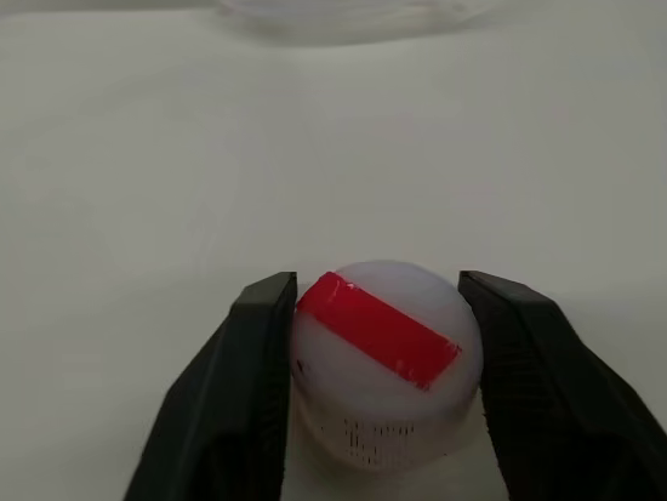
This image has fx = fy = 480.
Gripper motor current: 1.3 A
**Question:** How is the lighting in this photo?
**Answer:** The lighting is dim and soft, so the pale surface looks greyish.

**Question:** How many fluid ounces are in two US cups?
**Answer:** There are 16 US fluid ounces in two US cups.

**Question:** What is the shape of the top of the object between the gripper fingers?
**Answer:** Round and slightly domed

**Question:** what is distance of the spot at pixel (340, 417) to the camera
I need it in centimetres.
**Answer:** 8.1 centimeters

**Question:** Can you tell how far the spot near (382, 362) is from the camera? I need it in centimetres.
**Answer:** 7.9 centimeters

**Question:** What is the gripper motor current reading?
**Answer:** The gripper motor current is 1.3 A.

**Question:** Which one is closer to the lens, the spot at pixel (414, 457) or the spot at pixel (399, 21), in this image?
**Answer:** the spot at pixel (414, 457)

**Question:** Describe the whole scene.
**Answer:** Two dark gripper fingers are on either side of a small, round, whitish object with a red strip across its top. The surface around it is plain and pale, and part of a clear or whitish item shows at the top edge.

**Question:** What is the distance between the camera and the spot at pixel (329, 388)? I need it in centimetres.
**Answer:** 8.0 centimeters

